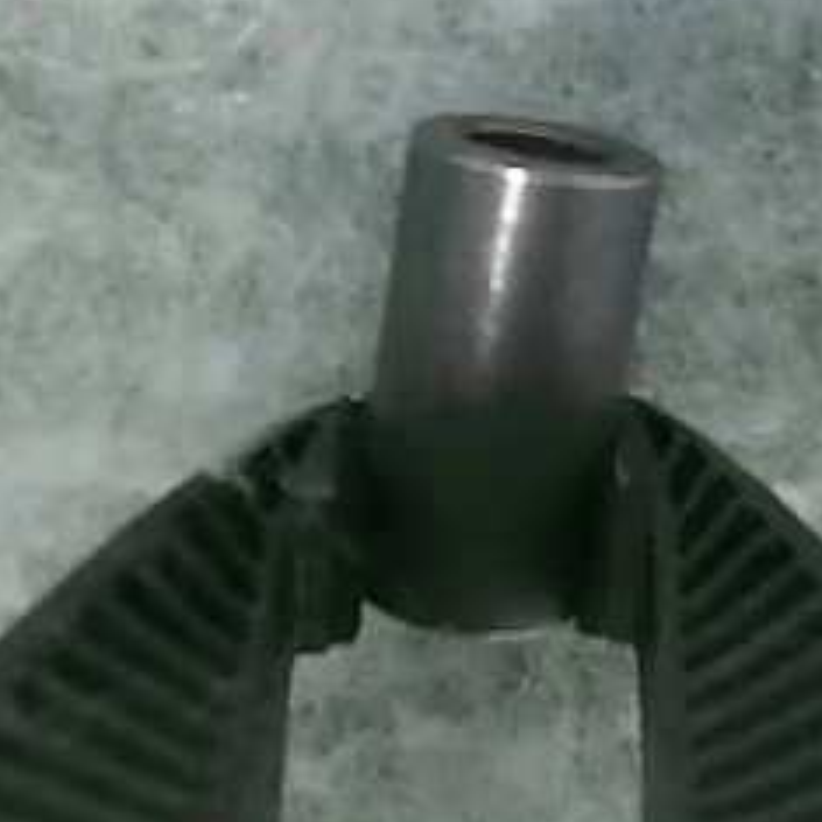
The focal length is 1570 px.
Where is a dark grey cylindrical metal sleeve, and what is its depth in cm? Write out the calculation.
Location: (526, 215)
Endpoints: (378, 356), (623, 396)
Size in pixels = sqrt((623 - 378)^2 + (396 - 356)^2) = 248 px
Actual size: about 1.9 cm
Distance from the camera = focal length * actual size / size in pixels = 1570 * 1.9 / 248 = 12.0 cm
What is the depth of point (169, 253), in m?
0.135
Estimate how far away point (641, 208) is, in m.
0.118
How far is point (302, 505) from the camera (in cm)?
11.1
